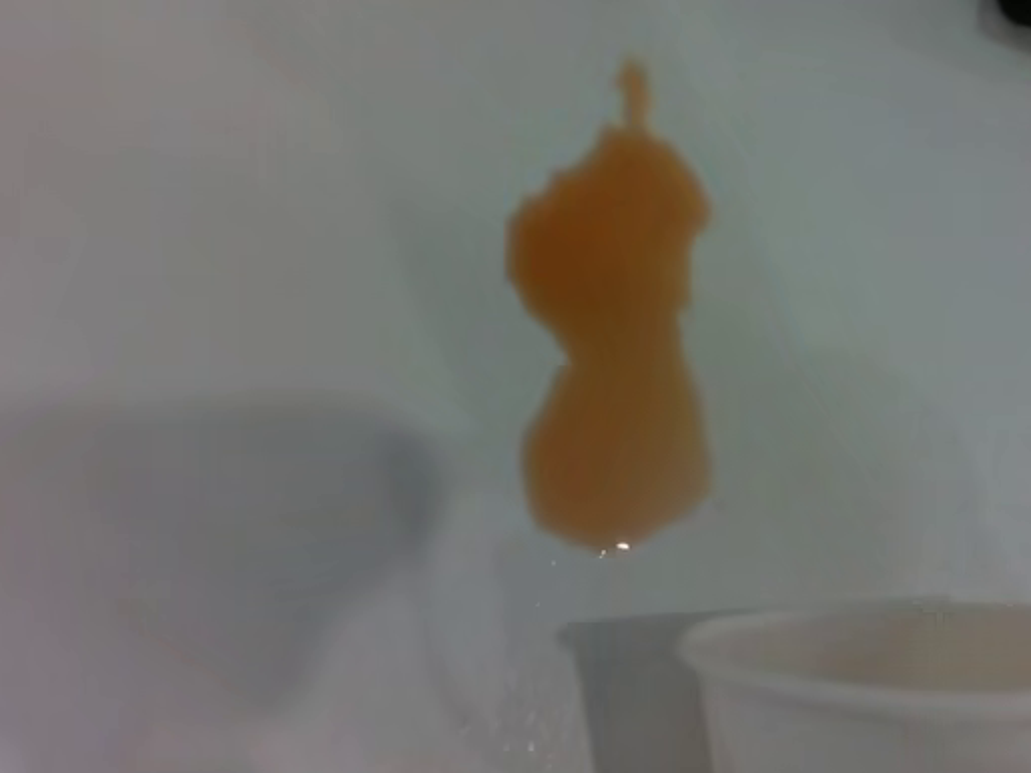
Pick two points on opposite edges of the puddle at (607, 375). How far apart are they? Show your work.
Actual span ~ 7.9 cm
Endpoints: (605, 129), (609, 549)
Span in pixels = sqrt((609 - 605)**2 + (549 - 129)**2) = 420 px
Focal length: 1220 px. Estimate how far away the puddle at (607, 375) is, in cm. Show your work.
Depth = focal length * actual span / span in pixels = 1220 * 7.9 / 420 = 22.9 cm
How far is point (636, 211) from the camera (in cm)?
22.9
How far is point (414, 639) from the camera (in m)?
0.202
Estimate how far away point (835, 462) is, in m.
0.226
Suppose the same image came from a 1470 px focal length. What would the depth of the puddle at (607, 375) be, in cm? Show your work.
Depth = focal length * actual span / span in pixels = 1470 * 7.9 / 420 = 27.6 cm
